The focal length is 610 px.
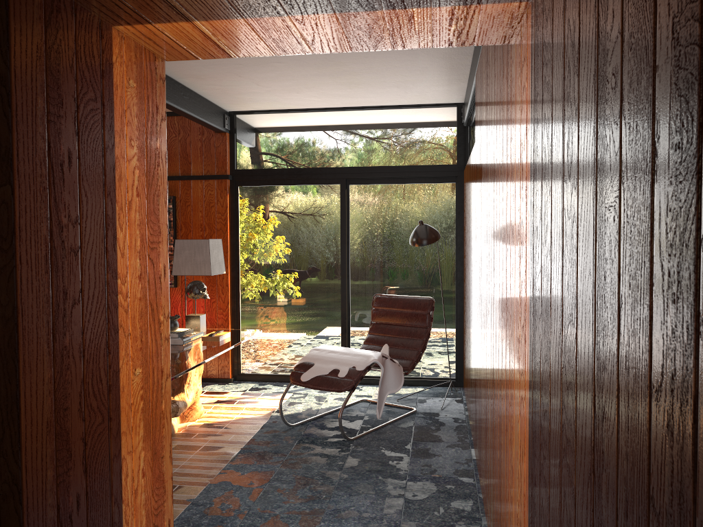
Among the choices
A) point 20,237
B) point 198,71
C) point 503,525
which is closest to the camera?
point 20,237

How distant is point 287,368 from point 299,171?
6.13 ft

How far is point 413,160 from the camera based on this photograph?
556 cm

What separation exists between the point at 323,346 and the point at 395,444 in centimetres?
96

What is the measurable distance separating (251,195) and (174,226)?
2.59 ft

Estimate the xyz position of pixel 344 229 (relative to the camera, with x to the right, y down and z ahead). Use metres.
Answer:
(-0.07, -0.32, 5.67)

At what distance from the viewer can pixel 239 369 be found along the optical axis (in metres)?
5.87

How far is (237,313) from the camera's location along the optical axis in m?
5.84

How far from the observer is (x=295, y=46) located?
1.85 m

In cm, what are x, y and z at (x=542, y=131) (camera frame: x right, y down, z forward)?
(42, -29, 135)

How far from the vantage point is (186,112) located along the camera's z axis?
4814mm

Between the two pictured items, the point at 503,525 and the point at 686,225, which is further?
the point at 503,525

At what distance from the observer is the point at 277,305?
5792 mm

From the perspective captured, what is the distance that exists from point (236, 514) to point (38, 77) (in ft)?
7.71

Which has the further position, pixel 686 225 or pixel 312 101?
pixel 312 101

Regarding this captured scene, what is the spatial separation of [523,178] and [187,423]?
3.60 m

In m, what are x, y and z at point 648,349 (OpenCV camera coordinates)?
(0.33, 0.09, 0.67)

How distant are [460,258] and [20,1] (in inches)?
180

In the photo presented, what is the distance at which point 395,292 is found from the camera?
18.6 ft

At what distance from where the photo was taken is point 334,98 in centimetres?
526

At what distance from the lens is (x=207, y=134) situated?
5.74 m

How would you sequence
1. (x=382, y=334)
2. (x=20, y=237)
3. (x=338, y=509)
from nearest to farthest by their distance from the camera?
(x=20, y=237) → (x=338, y=509) → (x=382, y=334)

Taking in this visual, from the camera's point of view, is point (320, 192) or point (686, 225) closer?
point (686, 225)
